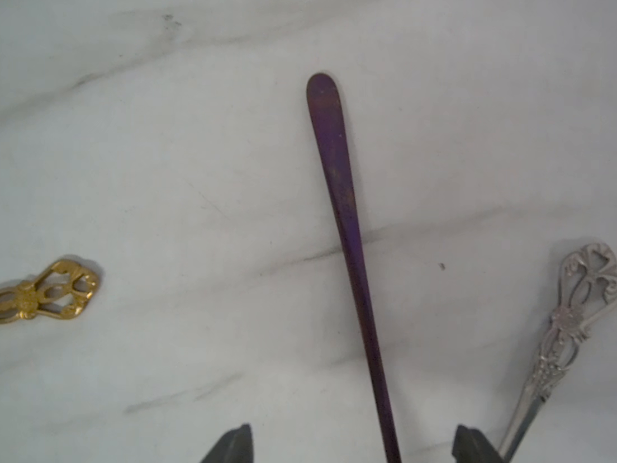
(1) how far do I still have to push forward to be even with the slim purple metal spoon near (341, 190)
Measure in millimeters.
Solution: 57 millimeters ahead.
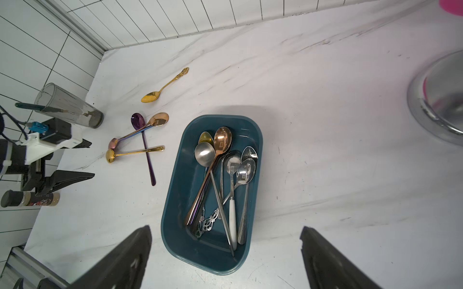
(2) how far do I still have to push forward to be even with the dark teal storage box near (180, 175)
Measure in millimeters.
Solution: 205 millimeters ahead.
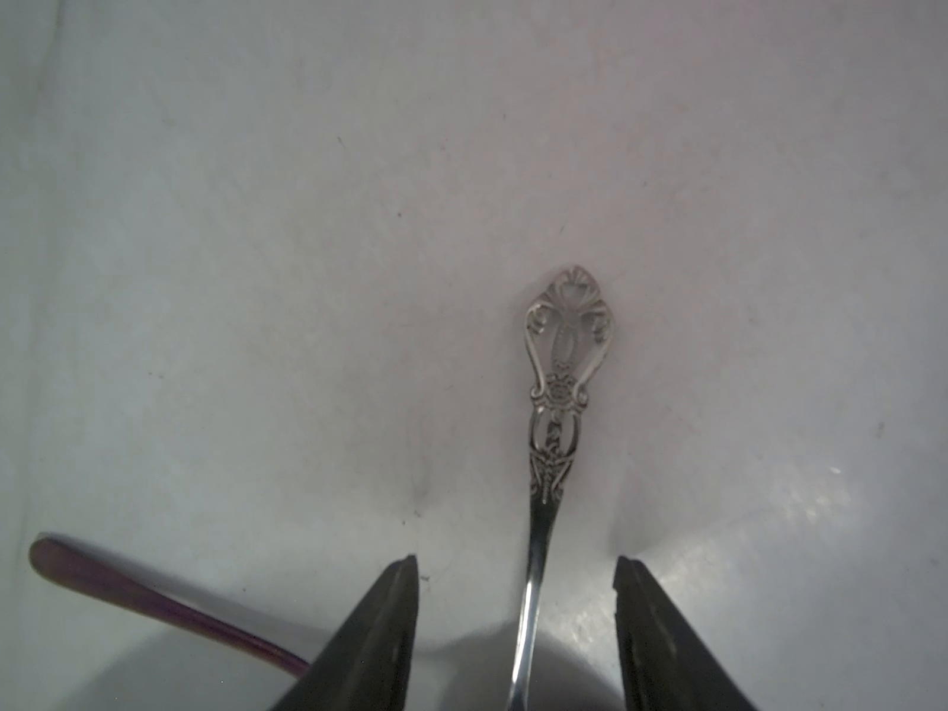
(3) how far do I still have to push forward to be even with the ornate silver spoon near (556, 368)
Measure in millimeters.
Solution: 25 millimeters ahead.
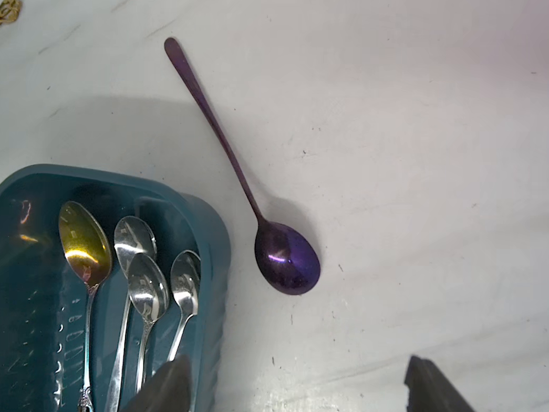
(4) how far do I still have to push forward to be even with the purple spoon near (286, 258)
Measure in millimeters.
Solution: 130 millimeters ahead.
